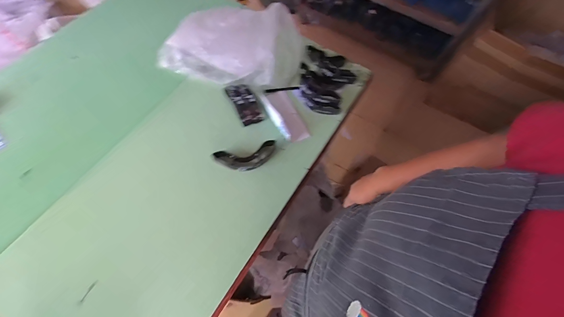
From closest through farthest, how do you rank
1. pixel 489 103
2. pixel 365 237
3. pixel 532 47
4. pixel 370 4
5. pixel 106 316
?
pixel 365 237
pixel 106 316
pixel 532 47
pixel 489 103
pixel 370 4

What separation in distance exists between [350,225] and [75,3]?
2486 millimetres

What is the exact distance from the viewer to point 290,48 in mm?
997

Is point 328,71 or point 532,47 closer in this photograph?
point 328,71

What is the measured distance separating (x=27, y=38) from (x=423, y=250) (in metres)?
2.274

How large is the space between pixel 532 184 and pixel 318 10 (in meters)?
2.137

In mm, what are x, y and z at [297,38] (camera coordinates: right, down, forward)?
(55, -433, 985)

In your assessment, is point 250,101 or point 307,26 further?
point 307,26

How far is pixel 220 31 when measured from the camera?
2.966ft

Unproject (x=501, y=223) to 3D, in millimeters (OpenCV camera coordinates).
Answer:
(154, 46, 191)

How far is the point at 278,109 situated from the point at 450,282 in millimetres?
739

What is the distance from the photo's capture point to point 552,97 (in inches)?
51.17

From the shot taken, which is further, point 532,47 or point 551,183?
point 532,47

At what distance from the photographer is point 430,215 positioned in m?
0.236

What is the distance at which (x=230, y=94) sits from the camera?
0.874 metres

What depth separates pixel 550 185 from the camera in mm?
187

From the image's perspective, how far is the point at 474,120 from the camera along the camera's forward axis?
171.3cm

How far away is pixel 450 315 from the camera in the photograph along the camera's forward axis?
17.7 centimetres

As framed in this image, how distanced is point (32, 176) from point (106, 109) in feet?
0.890

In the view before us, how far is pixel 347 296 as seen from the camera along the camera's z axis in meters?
0.255

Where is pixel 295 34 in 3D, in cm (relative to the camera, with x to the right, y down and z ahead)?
(4.7, -44.5, 97.9)

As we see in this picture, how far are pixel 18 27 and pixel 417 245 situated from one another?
2.300m

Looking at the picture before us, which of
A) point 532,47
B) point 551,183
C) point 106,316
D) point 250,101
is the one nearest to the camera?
point 551,183
